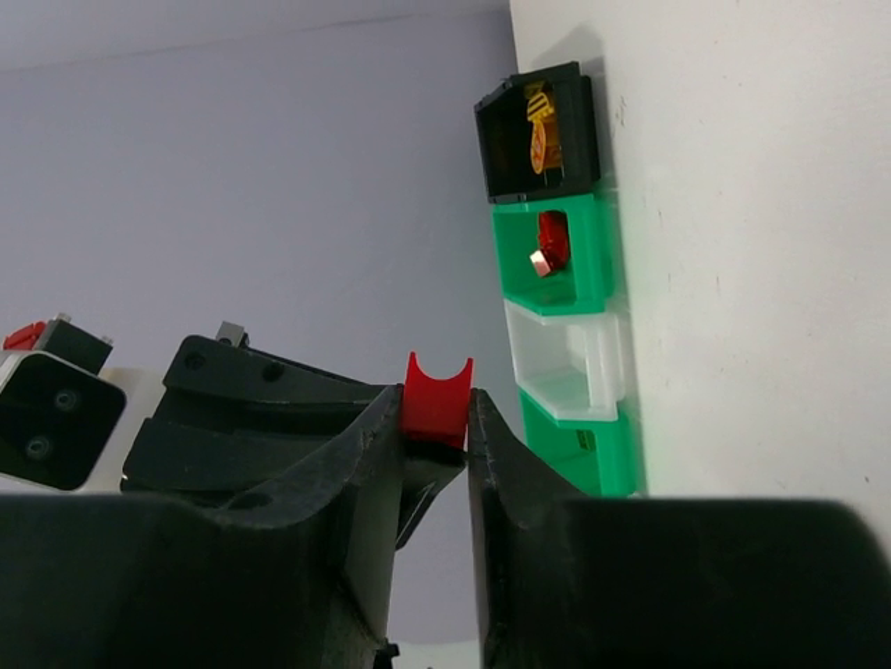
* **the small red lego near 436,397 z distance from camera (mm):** 137
